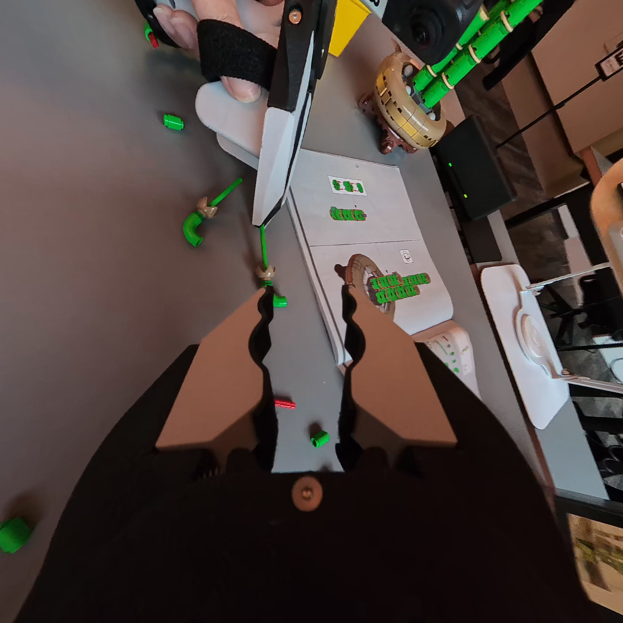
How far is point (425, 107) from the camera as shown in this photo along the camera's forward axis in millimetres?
280

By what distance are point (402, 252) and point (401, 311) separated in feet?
0.239

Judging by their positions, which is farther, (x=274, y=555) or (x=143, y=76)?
(x=143, y=76)

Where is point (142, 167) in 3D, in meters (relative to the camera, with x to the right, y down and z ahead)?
(-0.106, -0.090, 0.164)

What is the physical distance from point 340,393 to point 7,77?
269 mm

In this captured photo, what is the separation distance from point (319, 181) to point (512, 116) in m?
4.892

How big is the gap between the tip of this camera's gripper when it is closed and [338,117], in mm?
238

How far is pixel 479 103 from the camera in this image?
2.901 meters

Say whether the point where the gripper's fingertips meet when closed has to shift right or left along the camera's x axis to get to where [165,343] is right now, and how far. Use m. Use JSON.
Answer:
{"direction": "left", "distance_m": 0.081}

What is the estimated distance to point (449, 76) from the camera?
257mm

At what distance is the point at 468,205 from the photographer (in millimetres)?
387

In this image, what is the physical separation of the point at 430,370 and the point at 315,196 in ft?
0.655

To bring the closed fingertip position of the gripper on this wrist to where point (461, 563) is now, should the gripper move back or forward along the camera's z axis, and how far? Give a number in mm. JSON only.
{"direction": "back", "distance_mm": 111}

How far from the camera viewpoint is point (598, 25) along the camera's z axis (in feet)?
13.039

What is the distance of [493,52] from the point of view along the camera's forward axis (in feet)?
6.727

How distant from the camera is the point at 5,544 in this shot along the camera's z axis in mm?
98

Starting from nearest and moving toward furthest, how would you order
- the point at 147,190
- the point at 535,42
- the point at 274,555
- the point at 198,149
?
the point at 274,555, the point at 147,190, the point at 198,149, the point at 535,42

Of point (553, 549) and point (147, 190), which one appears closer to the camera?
point (553, 549)

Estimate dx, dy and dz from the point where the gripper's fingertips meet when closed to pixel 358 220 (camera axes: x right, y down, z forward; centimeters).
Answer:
(4.8, -7.8, 10.7)

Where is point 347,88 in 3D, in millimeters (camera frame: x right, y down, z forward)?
(42, -261, 306)

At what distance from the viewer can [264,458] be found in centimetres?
15.8

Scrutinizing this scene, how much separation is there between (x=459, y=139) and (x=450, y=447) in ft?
1.455

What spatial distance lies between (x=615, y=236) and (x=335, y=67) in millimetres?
344

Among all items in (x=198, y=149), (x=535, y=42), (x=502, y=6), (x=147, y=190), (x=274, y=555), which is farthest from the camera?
(x=535, y=42)

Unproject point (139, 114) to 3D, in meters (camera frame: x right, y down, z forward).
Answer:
(-0.112, -0.129, 0.171)

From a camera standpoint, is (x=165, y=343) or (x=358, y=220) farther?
(x=358, y=220)

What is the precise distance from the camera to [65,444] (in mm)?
117
